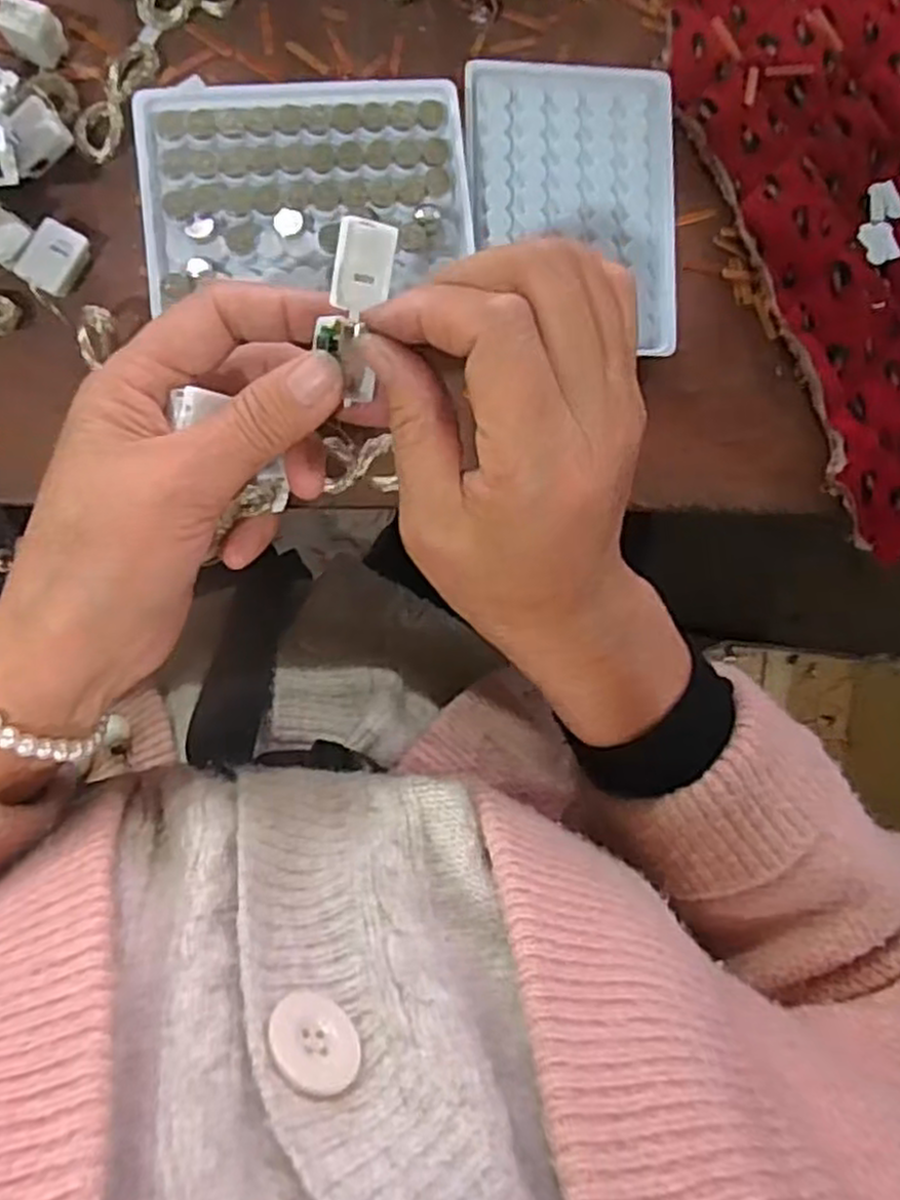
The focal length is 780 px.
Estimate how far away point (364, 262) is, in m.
0.24
